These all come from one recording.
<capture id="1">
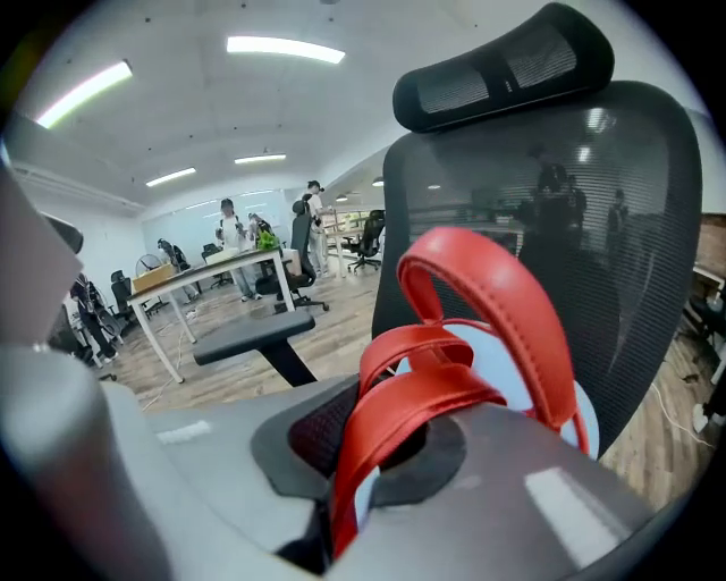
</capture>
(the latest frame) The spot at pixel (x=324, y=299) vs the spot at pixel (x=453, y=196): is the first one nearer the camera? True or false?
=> False.
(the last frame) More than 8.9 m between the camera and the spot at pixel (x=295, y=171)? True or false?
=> False.
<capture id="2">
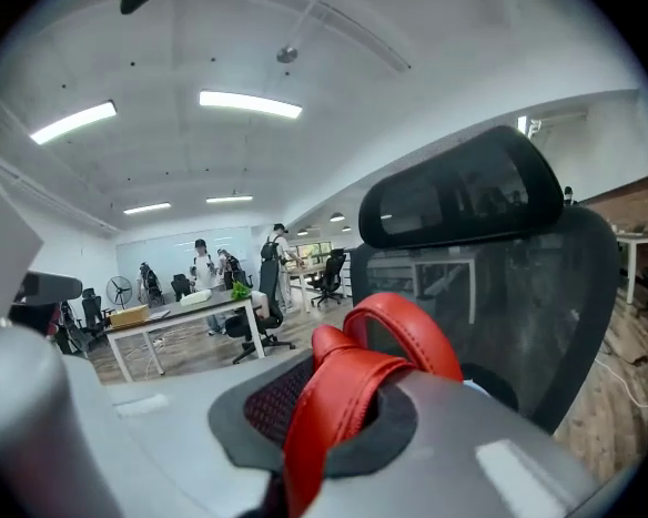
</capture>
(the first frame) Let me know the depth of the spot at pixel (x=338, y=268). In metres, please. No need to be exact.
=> 3.7 m.
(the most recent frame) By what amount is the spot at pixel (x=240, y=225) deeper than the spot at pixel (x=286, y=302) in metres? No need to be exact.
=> 2.1 m.
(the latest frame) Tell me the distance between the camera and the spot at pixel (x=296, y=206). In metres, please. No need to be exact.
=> 4.8 m.
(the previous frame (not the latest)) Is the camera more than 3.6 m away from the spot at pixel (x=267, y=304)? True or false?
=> False.
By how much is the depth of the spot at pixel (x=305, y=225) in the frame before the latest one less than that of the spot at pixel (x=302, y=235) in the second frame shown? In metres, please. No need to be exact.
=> 4.8 m.
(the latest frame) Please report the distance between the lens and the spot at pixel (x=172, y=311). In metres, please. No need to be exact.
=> 1.0 m.
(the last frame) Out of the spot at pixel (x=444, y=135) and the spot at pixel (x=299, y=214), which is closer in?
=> The spot at pixel (x=444, y=135).
